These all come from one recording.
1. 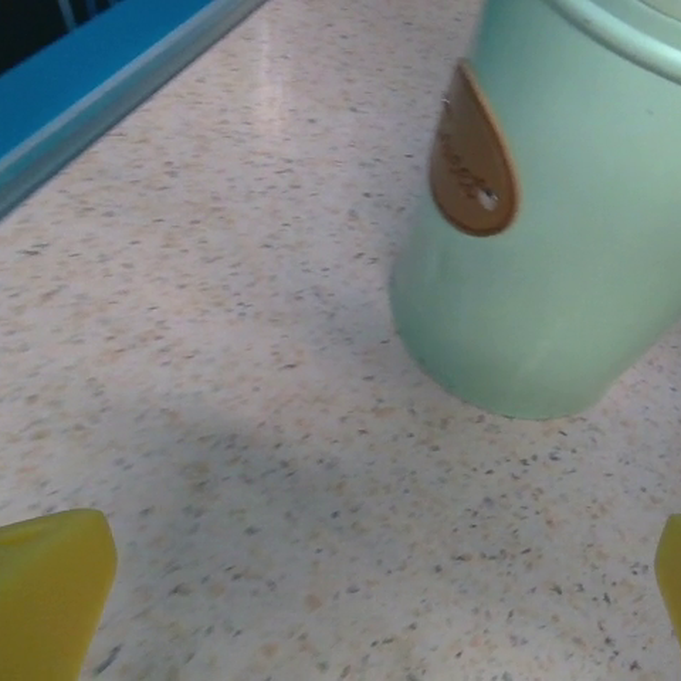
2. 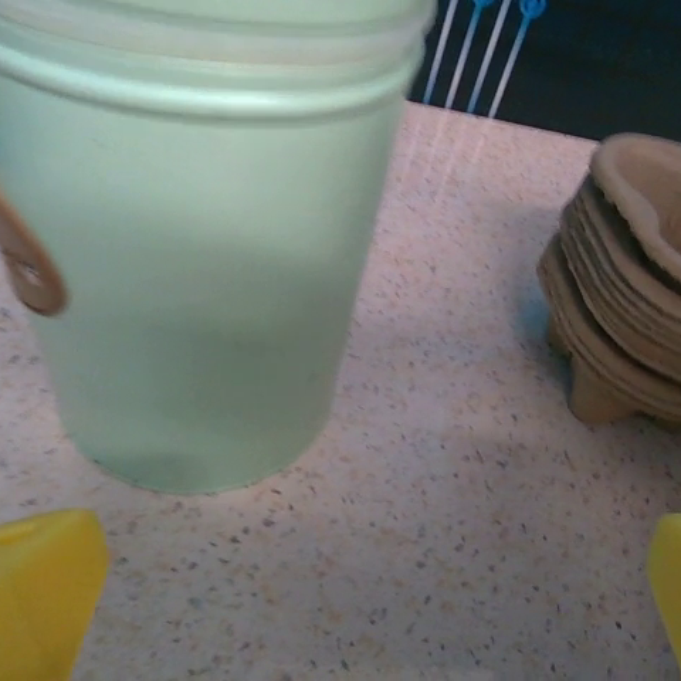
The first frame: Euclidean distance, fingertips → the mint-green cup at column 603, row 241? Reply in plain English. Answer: Measured from the fingertips, the mint-green cup at column 603, row 241 is 3.7 in away.
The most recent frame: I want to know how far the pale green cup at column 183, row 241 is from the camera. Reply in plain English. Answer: Relative to the camera, the pale green cup at column 183, row 241 sits at a depth of 4.4 in.
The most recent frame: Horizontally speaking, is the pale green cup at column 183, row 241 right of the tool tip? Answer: nope
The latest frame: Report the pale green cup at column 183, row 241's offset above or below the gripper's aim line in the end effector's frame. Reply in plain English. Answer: Measured in the wrist cam image, the pale green cup at column 183, row 241's vertical distance from the end effector's aim line is 1.6 in up.
